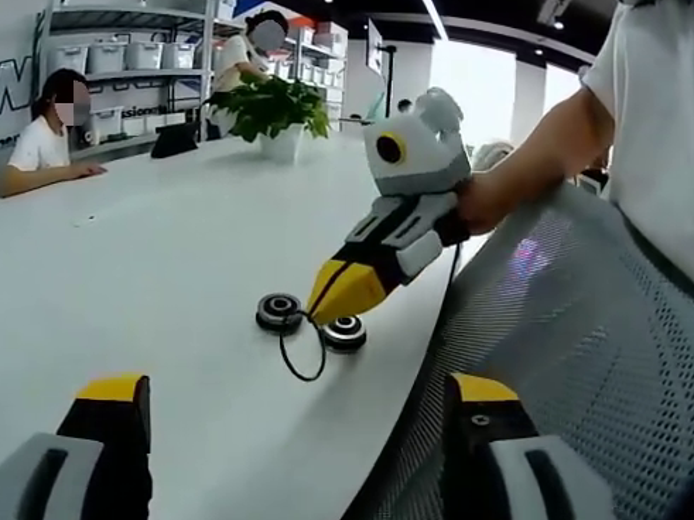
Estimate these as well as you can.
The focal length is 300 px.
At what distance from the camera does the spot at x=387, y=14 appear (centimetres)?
393.3 cm.
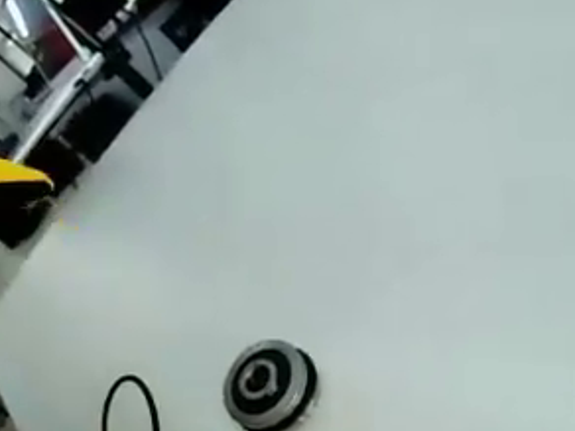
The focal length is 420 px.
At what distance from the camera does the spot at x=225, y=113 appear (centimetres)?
43.5 cm.
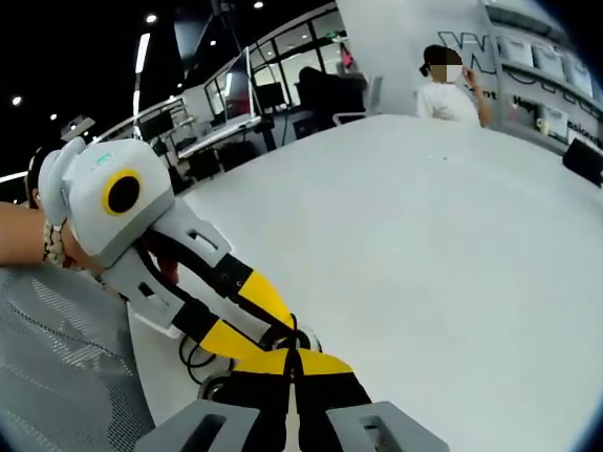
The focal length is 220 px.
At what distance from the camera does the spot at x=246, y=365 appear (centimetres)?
7.7 cm.
